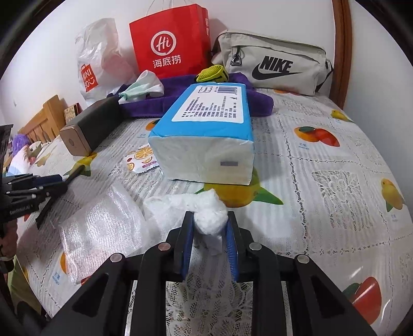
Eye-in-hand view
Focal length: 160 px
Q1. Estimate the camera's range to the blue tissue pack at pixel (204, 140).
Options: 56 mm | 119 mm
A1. 119 mm

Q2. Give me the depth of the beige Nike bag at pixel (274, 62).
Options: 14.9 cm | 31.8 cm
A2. 31.8 cm

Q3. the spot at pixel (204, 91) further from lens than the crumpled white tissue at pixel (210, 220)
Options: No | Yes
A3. Yes

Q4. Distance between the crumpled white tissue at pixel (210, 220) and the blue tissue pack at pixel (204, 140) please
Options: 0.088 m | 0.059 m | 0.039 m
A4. 0.059 m

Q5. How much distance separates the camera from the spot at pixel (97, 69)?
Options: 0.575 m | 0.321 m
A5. 0.321 m

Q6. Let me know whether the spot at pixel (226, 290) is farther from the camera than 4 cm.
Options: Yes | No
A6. Yes

